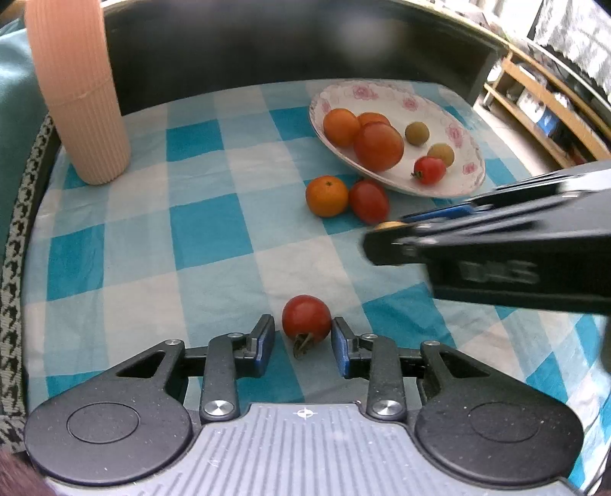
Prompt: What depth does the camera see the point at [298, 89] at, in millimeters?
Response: 299 millimeters

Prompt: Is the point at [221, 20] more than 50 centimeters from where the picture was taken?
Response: no

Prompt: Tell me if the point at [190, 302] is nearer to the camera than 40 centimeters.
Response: yes

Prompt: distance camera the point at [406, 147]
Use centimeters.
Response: 26.3 centimeters

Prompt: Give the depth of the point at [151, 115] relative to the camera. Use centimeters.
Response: 25.5 centimeters

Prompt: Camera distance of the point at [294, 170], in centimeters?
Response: 23.6 centimeters

